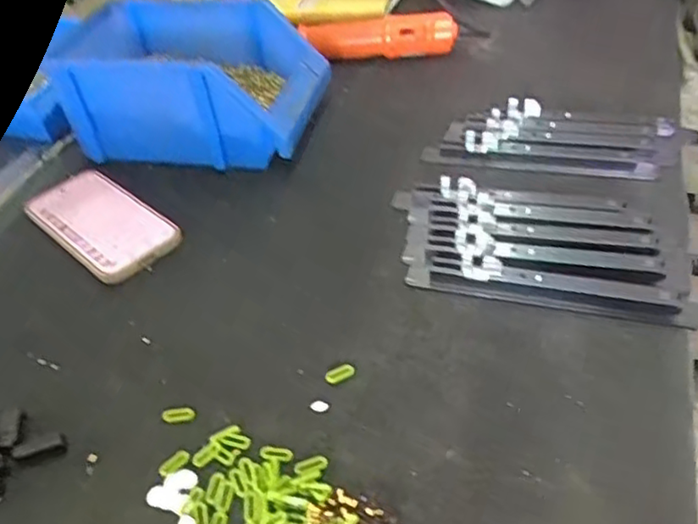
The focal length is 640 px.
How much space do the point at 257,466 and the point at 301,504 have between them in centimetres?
3.8

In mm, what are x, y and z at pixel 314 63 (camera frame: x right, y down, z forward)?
(-35, -205, 658)

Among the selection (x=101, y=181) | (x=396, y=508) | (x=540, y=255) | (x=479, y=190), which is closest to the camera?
(x=396, y=508)

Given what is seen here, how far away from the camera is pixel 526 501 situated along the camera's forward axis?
35.9cm

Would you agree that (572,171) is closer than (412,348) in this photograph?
No

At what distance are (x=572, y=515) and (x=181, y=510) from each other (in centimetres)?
22.3

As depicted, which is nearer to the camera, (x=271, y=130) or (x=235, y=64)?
(x=271, y=130)

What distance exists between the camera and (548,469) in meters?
0.371

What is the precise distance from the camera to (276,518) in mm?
361

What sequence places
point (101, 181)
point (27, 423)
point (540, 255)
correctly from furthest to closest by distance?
1. point (101, 181)
2. point (540, 255)
3. point (27, 423)

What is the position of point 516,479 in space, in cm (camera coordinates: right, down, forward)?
(9.7, 12.6, 37.0)

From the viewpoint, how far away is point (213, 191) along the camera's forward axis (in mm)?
598

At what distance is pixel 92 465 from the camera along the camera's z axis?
0.402 m

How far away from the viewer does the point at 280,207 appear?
1.889ft

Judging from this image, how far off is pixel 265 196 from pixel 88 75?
0.637 feet

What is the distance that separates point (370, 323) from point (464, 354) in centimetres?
7.6

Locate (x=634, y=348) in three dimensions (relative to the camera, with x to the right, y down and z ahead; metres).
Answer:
(0.194, 0.059, 0.433)

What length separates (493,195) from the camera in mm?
528

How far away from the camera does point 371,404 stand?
41.5 centimetres

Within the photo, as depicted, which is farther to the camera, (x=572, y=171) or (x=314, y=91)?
(x=314, y=91)

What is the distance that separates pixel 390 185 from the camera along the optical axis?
1.904ft

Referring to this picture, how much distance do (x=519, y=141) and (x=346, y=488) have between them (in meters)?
0.355
